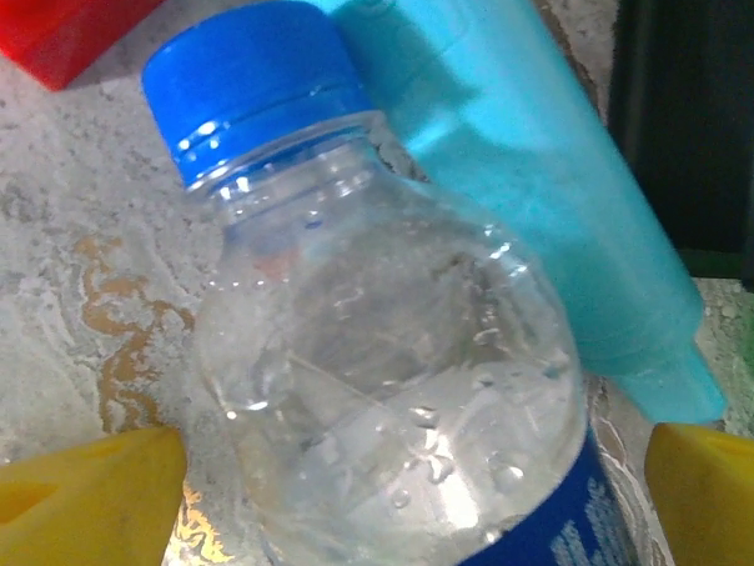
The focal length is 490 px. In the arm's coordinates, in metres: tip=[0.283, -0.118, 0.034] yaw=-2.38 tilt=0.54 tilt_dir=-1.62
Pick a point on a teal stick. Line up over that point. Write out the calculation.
Teal stick: at (548, 216)
Going straight down, the gripper lands at: (411, 451)
Gap right in the image ≈ 0.022 m
Gap up in the image ≈ 0.044 m
Image right, in the arm's axes = (cos(yaw), sin(yaw)) = (cos(-2.38), sin(-2.38)) = (-0.724, -0.690)
Image up, in the arm's axes = (-sin(yaw), cos(yaw)) = (0.690, -0.724)
Move = gap right × image right + gap up × image up = 0.022 × (-0.724, -0.690) + 0.044 × (0.690, -0.724) = (0.014, -0.047) m
New position = tip + move = (0.283, -0.118) + (0.014, -0.047) = (0.297, -0.165) m
Distance to move = √(0.014² + (-0.047)²) = 0.049 m
Lined up to begin with (within 0.02 m)? 0.049 ≥ 0.02, so no
